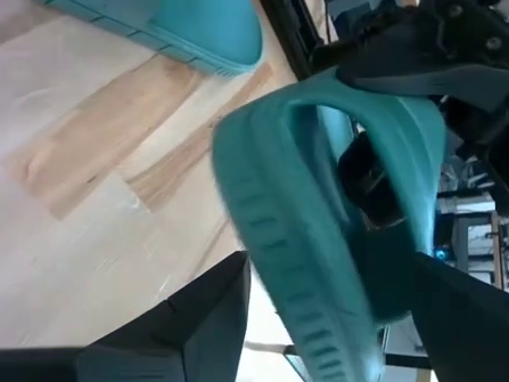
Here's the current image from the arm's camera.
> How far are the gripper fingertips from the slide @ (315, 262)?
around 1.2 centimetres
